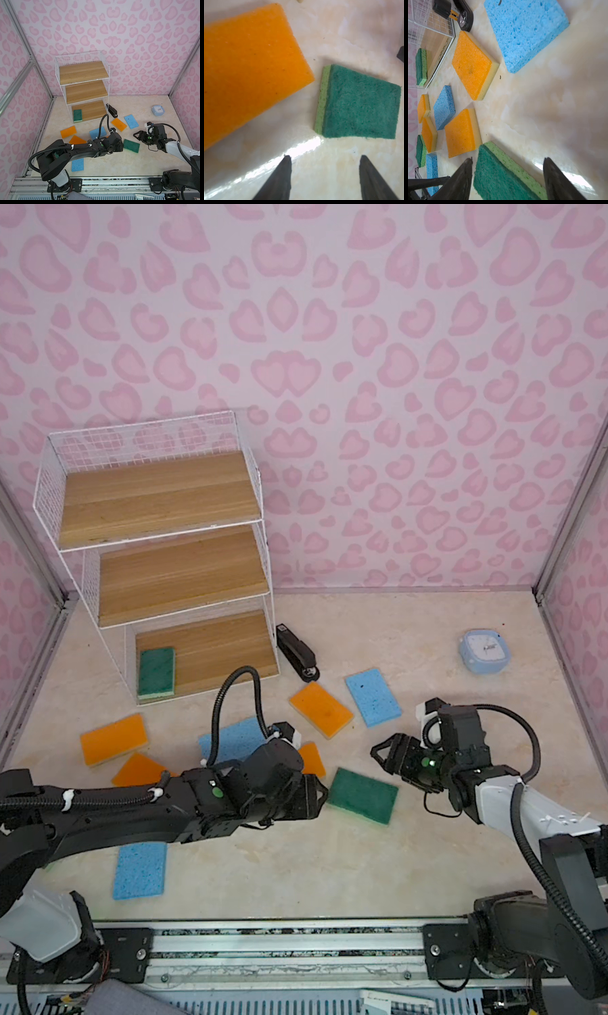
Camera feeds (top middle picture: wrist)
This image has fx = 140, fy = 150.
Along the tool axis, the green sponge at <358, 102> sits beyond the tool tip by 7.3 centimetres.
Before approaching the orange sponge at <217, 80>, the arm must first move 7.3 centimetres to the left and 4.7 centimetres up.
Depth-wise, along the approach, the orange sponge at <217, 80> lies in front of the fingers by 2.7 centimetres.
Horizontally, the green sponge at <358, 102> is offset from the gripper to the right.
